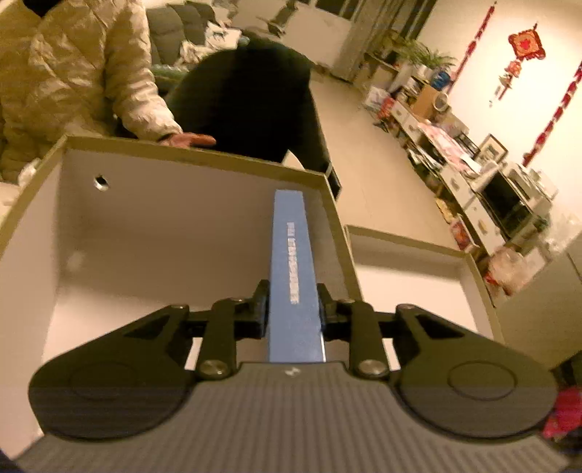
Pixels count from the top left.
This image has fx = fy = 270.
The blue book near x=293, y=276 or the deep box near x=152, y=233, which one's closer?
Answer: blue book
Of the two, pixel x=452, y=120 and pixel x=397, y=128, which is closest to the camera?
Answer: pixel x=452, y=120
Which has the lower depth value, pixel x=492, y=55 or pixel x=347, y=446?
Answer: pixel x=347, y=446
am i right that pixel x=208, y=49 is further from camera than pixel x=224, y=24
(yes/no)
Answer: no
